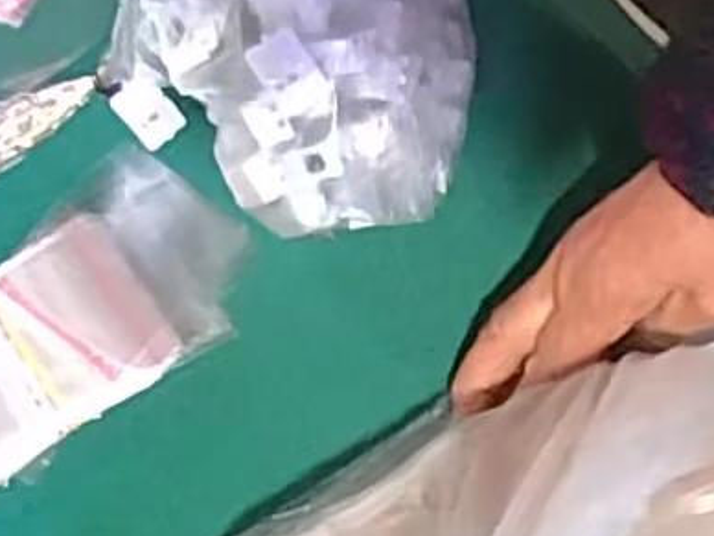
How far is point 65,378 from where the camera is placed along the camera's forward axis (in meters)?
0.473

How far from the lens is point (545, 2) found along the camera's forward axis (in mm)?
520

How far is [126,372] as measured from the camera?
0.474 metres

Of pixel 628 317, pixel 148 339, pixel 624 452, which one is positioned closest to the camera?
pixel 624 452

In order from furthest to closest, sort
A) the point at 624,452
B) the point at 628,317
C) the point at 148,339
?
the point at 148,339
the point at 628,317
the point at 624,452

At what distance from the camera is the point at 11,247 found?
0.494 metres

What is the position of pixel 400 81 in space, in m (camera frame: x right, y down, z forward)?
(0.016, -0.068, 0.430)

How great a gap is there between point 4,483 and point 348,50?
0.219 meters

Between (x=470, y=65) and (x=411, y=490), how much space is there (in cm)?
17.8

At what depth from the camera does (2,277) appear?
47.7 centimetres

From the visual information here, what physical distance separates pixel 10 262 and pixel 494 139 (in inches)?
8.16

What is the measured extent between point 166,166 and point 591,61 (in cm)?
19.2

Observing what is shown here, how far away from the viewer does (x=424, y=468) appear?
406mm

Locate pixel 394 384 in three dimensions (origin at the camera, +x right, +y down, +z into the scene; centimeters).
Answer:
(1.6, 4.8, 49.0)

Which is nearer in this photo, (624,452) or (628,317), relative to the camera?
(624,452)

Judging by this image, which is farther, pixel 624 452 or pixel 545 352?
pixel 545 352

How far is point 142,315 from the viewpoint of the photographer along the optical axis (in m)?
0.481

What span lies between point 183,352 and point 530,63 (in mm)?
196

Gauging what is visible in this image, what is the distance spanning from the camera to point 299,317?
49.7 centimetres

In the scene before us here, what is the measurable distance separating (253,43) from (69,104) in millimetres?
123

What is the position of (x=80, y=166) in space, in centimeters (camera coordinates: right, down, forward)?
(-11.6, -4.3, 50.1)

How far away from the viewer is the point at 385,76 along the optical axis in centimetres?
42.3
